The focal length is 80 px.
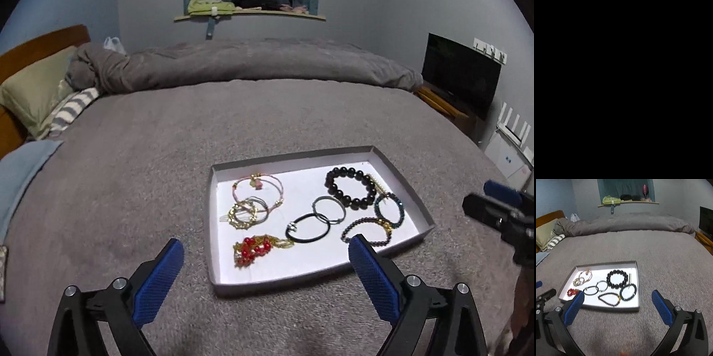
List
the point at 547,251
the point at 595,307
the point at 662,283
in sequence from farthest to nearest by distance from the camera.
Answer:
the point at 547,251
the point at 662,283
the point at 595,307

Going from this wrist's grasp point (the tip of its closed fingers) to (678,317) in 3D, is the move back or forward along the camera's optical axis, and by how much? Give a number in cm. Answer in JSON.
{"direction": "back", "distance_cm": 7.4}

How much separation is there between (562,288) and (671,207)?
267.6 centimetres

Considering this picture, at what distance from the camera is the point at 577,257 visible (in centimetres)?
47.5

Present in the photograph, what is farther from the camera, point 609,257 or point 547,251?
point 547,251

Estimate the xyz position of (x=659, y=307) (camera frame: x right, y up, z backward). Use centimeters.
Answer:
(4.3, -4.8, -8.7)

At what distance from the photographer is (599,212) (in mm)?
1846

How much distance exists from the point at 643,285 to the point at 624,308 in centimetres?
11.6

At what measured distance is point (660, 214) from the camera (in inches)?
38.18

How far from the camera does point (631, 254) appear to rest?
431 mm

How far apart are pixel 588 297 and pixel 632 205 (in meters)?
2.264

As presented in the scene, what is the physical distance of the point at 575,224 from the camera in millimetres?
852

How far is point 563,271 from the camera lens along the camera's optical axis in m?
0.382

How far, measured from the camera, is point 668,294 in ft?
0.768

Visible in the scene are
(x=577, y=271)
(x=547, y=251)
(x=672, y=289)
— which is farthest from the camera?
(x=547, y=251)

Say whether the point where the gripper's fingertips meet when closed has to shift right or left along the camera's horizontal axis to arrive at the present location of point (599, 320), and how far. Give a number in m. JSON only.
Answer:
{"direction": "left", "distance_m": 0.055}

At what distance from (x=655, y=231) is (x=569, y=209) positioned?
210.3cm

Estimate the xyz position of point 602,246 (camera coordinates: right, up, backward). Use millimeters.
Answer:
(-147, 142, -544)

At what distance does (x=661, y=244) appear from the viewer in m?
0.491

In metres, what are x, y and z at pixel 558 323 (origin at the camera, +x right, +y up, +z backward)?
(-0.052, -0.046, -0.040)

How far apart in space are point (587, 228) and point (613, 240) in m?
0.412

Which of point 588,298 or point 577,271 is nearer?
point 588,298

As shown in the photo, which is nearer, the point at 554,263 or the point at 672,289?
the point at 672,289

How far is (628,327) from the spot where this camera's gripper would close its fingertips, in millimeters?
124

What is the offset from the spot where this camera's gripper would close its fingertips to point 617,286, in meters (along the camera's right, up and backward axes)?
(-0.011, -0.026, -0.148)

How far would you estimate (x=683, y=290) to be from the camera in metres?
0.231

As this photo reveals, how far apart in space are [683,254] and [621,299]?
422mm
